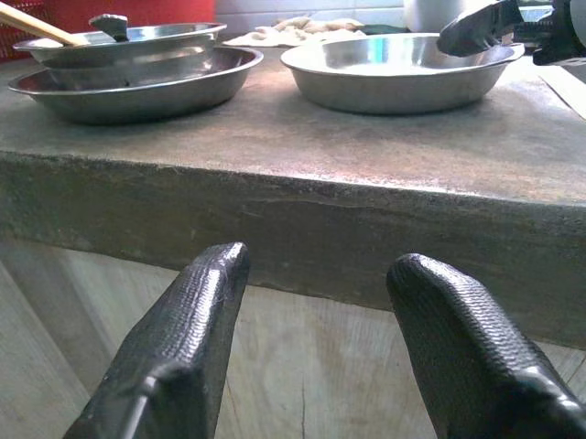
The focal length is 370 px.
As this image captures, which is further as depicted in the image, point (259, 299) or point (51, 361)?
point (51, 361)

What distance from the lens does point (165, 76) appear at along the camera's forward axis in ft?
0.89

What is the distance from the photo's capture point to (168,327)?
63 mm

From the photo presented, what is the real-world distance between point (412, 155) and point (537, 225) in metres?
0.06

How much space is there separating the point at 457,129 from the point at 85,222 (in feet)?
0.78

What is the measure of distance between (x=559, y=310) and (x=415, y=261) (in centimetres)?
11.6

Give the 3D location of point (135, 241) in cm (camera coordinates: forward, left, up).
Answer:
(23.4, 10.0, -1.4)

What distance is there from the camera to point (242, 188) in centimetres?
18.4

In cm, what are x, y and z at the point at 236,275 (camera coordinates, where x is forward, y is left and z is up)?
(9.0, 1.4, -1.4)

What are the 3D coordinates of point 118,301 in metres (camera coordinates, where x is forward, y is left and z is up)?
(0.326, 0.155, -0.072)

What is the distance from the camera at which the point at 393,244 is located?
17.2 cm

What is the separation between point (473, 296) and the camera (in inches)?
2.84

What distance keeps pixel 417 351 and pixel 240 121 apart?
20.2cm

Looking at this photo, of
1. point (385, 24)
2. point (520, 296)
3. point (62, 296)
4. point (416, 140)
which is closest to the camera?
point (520, 296)

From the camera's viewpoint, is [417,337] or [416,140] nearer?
[417,337]

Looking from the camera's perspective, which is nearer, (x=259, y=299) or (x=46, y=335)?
(x=259, y=299)

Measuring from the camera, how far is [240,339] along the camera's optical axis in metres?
0.29

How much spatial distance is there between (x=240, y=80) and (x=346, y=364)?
0.23 metres

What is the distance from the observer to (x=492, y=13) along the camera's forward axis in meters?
0.23

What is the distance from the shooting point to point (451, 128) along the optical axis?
0.21 metres

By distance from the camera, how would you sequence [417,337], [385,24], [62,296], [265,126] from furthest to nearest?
[385,24], [62,296], [265,126], [417,337]

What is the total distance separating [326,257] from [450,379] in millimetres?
121

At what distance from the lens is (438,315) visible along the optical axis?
7.5cm
